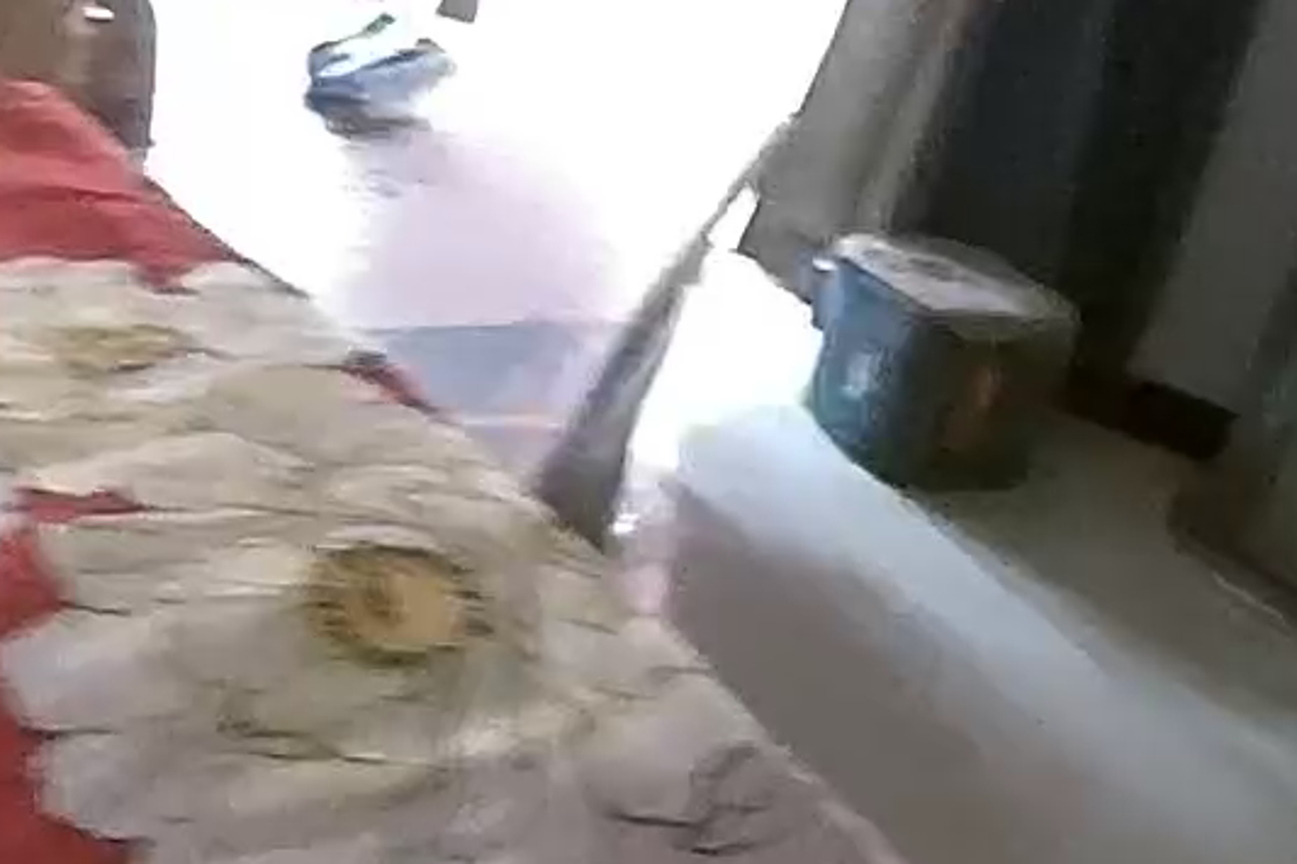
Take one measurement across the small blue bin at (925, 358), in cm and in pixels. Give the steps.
Real span ≈ 32.3 cm
Opposite edges: (817, 345), (1058, 393)
Apparent span = √((1058 − 817)² + (393 − 345)²) = 246 px
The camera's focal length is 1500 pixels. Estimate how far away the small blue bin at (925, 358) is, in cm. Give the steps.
Depth = focal length × real span / apparent span = 1500 × 32.3 / 246 = 197.0 cm
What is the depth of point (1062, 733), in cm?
150.5
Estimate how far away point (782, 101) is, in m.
2.088
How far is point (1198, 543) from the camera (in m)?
1.969
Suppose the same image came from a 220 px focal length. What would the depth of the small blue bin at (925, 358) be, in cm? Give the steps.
Depth = focal length × real span / apparent span = 220 × 32.3 / 246 = 28.9 cm
